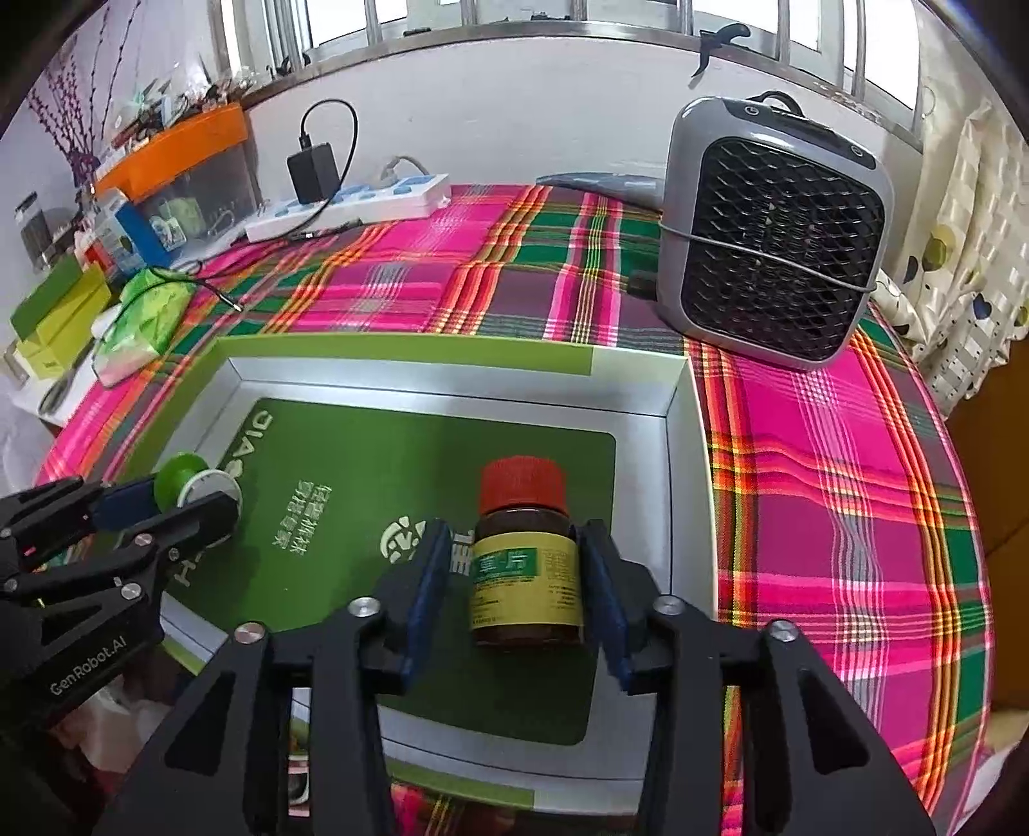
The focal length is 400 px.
- For the brown pill bottle and the grey fan heater, whose distance to the camera is larger? Use a full sentence.
- Of the brown pill bottle and the grey fan heater, the one with the larger depth is the grey fan heater.
- Jaw opening for the brown pill bottle? (in centimeters) Use a full sentence.
- A gripper closing on the brown pill bottle needs an opening of about 2.9 centimetres.
